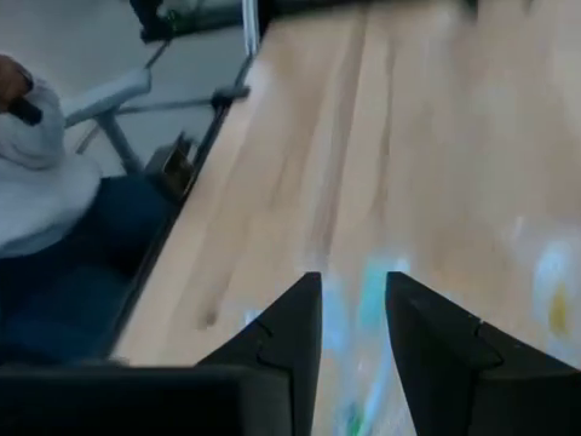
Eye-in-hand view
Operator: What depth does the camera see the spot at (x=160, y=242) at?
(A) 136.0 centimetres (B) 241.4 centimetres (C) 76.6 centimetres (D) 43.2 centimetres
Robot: (D)
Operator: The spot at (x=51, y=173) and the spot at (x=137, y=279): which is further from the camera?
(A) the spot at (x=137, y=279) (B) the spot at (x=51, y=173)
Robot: (B)
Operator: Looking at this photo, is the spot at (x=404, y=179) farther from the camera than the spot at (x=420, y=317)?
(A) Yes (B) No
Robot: (A)
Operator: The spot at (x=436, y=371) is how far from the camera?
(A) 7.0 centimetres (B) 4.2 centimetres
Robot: (A)
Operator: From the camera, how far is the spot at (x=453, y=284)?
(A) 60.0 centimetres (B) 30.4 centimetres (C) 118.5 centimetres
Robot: (B)
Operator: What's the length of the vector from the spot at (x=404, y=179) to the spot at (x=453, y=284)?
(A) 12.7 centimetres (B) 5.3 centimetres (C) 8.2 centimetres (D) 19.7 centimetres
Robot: (A)
